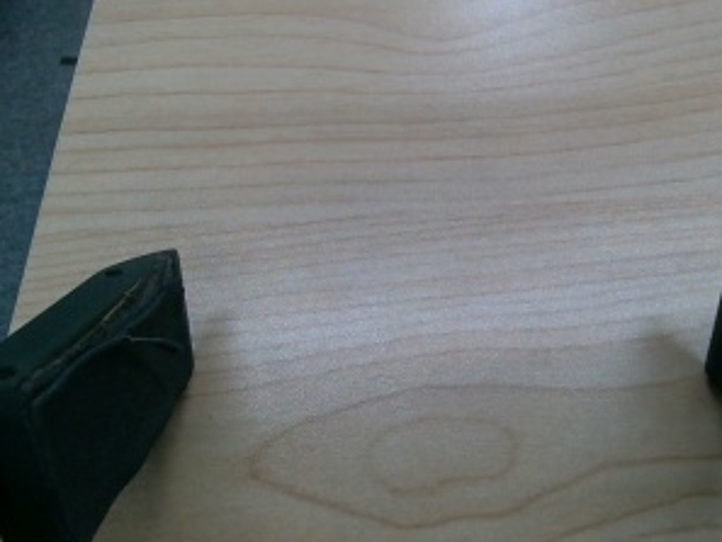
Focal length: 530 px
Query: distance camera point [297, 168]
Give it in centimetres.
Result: Roughly 11.4 cm.
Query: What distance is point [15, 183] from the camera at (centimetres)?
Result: Roughly 93.7 cm.
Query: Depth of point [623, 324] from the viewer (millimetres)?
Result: Roughly 96 mm.
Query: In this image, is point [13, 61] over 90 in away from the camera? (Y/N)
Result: N.
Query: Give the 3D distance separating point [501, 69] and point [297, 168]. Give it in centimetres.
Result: Roughly 5.4 cm.
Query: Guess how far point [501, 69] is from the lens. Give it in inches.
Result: Roughly 4.8 in.
